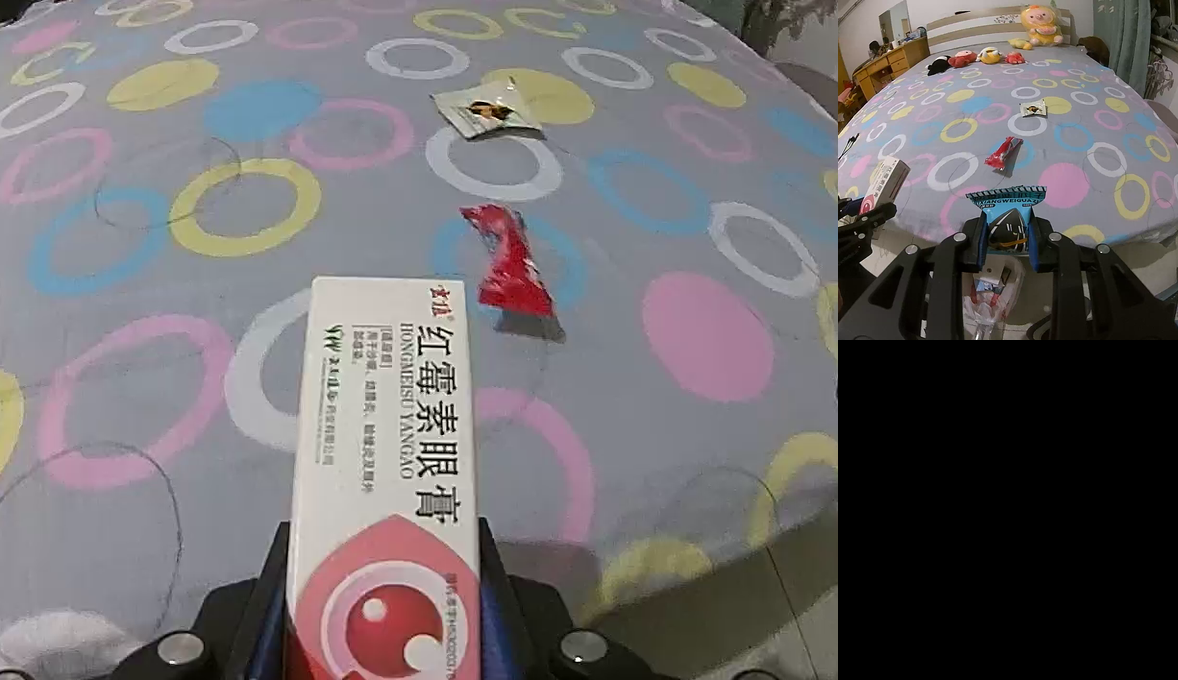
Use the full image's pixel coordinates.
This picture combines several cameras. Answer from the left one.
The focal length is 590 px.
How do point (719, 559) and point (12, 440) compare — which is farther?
point (719, 559)

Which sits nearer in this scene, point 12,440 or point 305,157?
point 12,440

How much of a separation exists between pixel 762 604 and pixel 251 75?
2.960 ft

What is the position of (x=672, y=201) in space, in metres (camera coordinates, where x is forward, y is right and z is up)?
(0.432, 0.203, 0.113)

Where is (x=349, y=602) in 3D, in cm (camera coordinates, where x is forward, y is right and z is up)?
(9.0, -1.1, -4.3)

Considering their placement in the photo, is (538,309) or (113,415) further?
(538,309)

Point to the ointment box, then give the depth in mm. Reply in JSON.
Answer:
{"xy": [379, 511], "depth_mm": 99}

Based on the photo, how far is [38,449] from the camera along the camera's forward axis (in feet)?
0.792

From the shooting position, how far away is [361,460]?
0.104m

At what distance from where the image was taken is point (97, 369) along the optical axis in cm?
27.6

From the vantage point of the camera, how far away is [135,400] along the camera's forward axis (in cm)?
26.6

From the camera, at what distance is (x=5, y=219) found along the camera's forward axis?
0.354 meters

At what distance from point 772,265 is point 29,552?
0.509 m

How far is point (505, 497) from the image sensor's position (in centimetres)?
25.7

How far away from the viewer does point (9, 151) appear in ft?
1.364

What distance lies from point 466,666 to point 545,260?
1.003 ft

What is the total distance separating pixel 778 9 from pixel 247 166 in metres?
1.393

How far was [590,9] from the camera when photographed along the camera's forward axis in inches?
29.30
